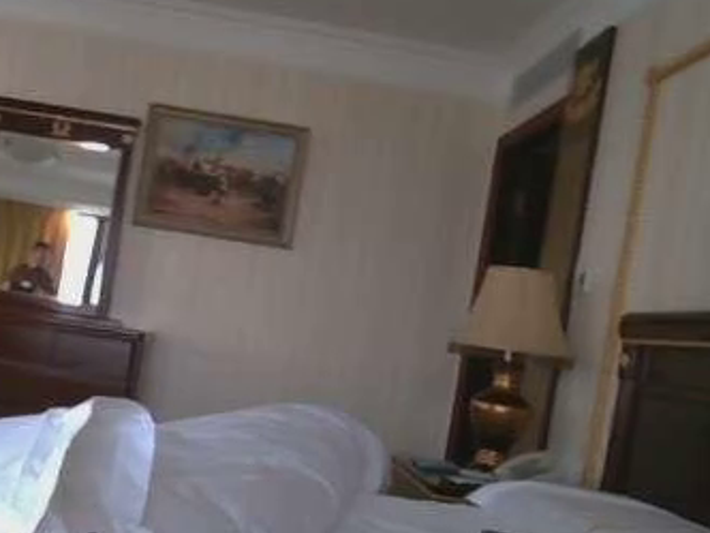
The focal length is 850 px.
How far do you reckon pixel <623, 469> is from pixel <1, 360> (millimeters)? 2528
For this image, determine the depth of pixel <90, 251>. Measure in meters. 4.026
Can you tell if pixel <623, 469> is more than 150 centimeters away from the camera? yes
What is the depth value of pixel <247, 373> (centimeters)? 414.7
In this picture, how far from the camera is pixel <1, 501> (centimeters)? 60.7
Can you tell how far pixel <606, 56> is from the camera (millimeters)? 3303
